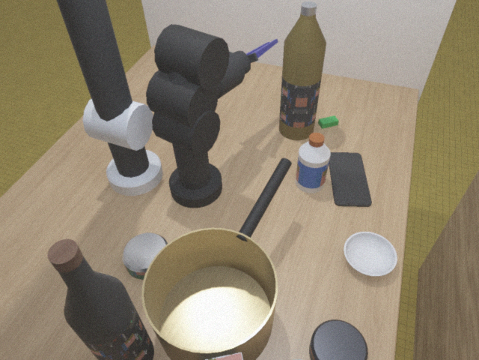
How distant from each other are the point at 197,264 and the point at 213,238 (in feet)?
0.254

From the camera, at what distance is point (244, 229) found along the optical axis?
64.1cm

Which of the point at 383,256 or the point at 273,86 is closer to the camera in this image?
the point at 383,256

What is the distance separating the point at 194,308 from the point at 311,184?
0.346 meters

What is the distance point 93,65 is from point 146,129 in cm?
17.0

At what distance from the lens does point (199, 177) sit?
789 millimetres

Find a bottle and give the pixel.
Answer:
[99, 307]

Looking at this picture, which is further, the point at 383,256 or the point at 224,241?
the point at 383,256

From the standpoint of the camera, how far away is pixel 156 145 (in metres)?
0.960

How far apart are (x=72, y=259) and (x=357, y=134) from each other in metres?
0.759

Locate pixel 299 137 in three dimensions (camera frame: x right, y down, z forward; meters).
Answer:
(0.145, -0.103, 0.953)

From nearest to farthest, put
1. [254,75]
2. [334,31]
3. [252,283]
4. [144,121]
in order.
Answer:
1. [252,283]
2. [144,121]
3. [334,31]
4. [254,75]

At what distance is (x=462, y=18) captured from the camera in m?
3.250

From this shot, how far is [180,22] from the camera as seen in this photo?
3.951 feet

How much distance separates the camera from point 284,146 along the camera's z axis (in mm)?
946

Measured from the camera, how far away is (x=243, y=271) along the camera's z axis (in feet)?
2.335

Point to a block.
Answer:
(328,121)

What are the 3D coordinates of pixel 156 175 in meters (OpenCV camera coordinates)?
(-0.181, -0.009, 0.848)

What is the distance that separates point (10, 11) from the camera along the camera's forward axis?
140.57 inches
